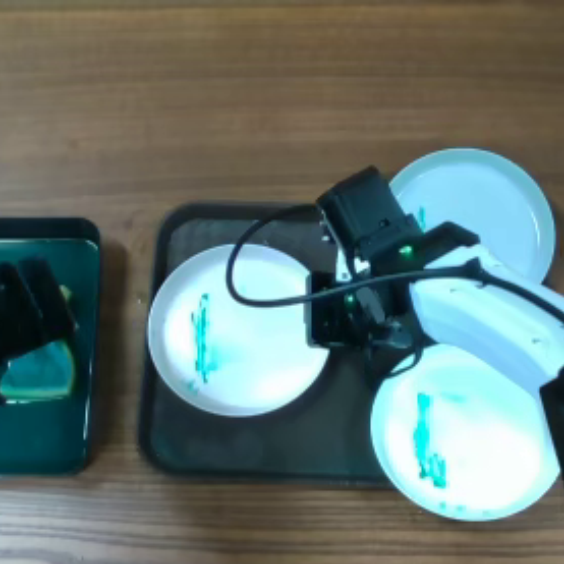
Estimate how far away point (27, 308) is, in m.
0.692
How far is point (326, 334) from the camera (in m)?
0.834
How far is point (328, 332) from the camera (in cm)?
83.5
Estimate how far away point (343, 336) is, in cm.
83.9
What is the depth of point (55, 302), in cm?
71.3
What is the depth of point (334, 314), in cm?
84.0
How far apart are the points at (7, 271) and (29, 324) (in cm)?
4.2
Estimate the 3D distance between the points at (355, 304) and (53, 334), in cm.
25.5
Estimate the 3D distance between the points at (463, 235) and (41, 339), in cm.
32.0
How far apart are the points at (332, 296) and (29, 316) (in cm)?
27.7
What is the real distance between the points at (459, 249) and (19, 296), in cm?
32.4
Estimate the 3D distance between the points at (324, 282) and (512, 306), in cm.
28.9
